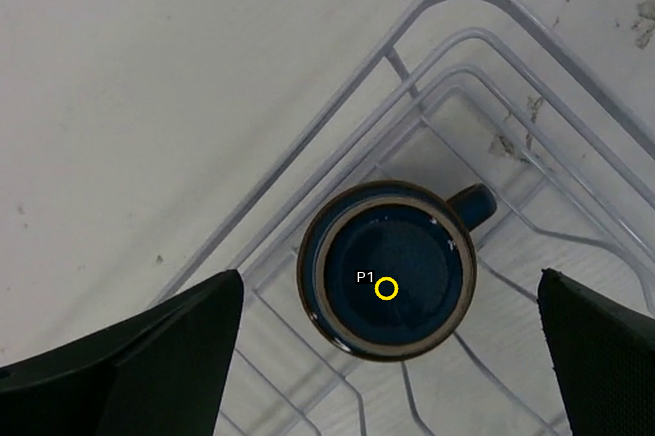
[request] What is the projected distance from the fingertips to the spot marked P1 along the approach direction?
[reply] 0.6 cm
